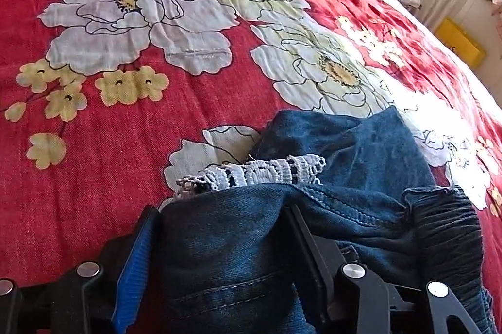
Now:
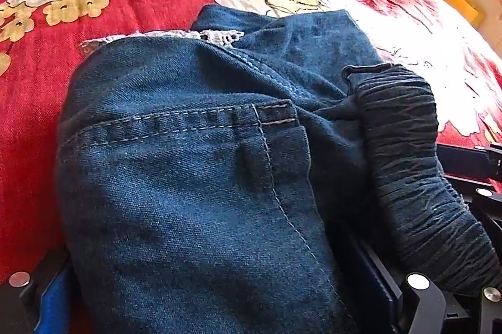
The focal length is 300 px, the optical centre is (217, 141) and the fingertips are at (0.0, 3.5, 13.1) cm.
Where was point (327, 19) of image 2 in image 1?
[382, 123]
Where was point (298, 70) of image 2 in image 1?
[365, 195]
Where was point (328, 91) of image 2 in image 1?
[386, 204]
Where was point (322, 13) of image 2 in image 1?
[375, 115]
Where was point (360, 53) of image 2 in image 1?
[407, 153]
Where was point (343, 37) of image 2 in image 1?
[395, 140]
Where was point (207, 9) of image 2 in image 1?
[283, 117]
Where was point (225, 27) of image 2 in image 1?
[300, 138]
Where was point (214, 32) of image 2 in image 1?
[301, 160]
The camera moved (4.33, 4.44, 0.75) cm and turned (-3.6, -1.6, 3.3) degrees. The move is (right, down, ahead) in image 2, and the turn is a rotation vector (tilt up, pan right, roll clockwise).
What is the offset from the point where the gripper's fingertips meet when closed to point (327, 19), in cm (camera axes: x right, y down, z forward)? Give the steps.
Same point in image 1: (382, 123)
Lens distortion: too large to triangulate
Depth by eye ≈ 16.0 cm
Right of the camera ≈ 6.6 cm
Down from the camera ≈ -7.3 cm
From the fingertips = (right, down, depth) - fingertips = (6.6, -7.3, 16.0) - (0.0, 3.5, 13.1) = (6.6, -10.8, 2.9) cm
Would the fingertips close on that exact spot? no
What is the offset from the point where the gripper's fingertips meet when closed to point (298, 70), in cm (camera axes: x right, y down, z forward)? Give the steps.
Same point in image 1: (365, 195)
Lens distortion: too large to triangulate
Depth by eye ≈ 11.9 cm
Right of the camera ≈ 3.4 cm
Down from the camera ≈ -3.0 cm
From the fingertips = (right, down, depth) - fingertips = (3.4, -3.0, 11.9) - (0.0, 3.5, 13.1) = (3.4, -6.5, -1.2) cm
Would the fingertips close on that exact spot? no
